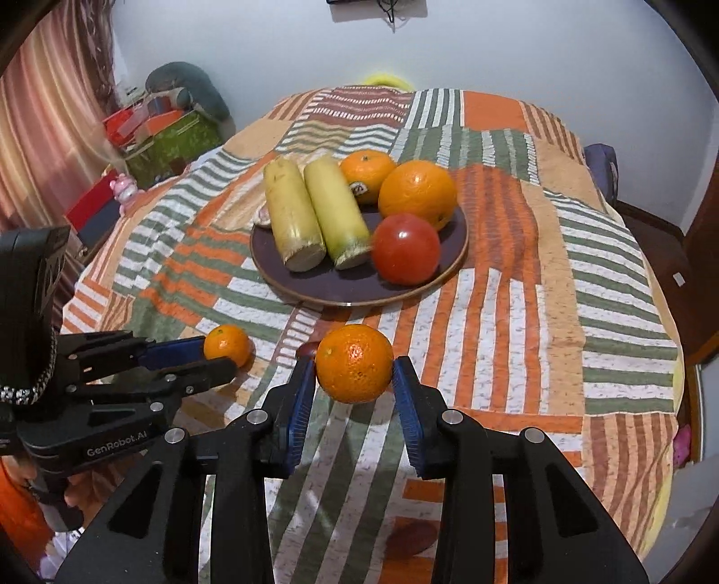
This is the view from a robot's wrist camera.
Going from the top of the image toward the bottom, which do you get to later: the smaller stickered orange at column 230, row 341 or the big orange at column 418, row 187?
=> the smaller stickered orange
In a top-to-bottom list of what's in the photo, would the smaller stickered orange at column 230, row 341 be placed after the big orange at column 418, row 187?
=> yes
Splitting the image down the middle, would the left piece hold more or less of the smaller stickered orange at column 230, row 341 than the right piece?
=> more
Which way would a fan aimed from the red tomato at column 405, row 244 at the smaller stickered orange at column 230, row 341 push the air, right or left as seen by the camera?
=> left
